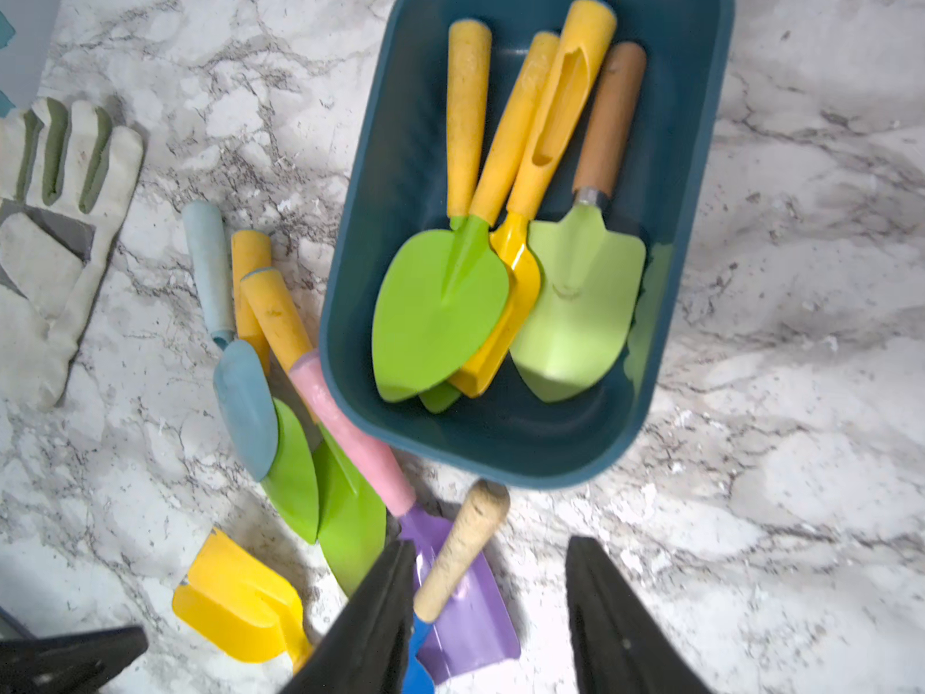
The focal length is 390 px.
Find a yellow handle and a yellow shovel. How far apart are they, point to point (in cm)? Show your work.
Yellow handle: at (572, 51), depth ~ 19.7 cm
Yellow shovel: at (561, 109), depth ~ 21.0 cm
Difference in the image plane ~ 2.1 cm
Depth difference = 21.0 - 19.7 = 1.3 cm
Distance = sqrt(difference in the image plane**2 + depth difference**2) = sqrt(2.1**2 + 1.3**2) = 2.5 cm
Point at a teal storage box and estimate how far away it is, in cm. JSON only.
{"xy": [522, 442], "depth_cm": 21.7}
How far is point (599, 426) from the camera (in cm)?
21.1
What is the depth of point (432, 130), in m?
0.249
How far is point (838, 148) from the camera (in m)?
0.202
